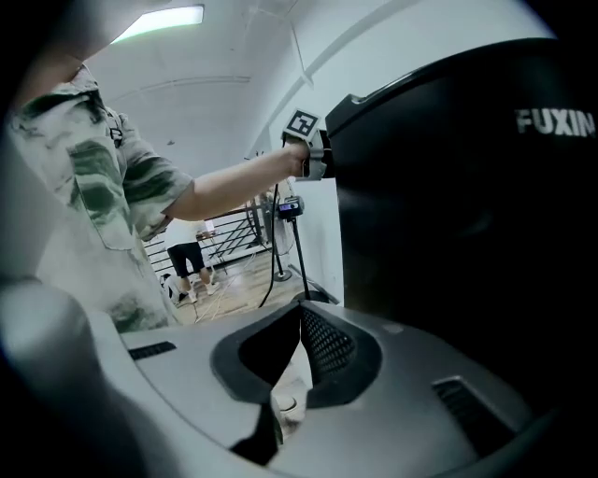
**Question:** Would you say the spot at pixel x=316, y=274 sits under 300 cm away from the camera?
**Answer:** Yes.

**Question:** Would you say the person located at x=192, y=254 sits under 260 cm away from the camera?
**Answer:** Yes.

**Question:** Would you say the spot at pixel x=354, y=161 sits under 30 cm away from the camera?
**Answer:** Yes.

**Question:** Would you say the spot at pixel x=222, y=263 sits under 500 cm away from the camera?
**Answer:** Yes.

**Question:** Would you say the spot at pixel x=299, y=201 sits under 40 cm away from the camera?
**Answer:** No.

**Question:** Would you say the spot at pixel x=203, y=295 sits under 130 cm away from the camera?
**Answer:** No.

